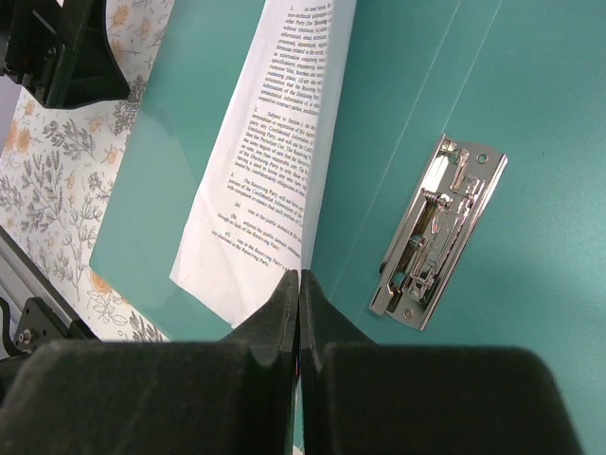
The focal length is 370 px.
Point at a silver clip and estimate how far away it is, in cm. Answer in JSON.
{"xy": [464, 171], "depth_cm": 18.9}
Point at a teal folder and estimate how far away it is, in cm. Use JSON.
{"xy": [506, 75], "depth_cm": 18.3}
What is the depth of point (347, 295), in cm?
21.7
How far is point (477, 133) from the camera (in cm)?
18.8
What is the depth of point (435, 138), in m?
0.20
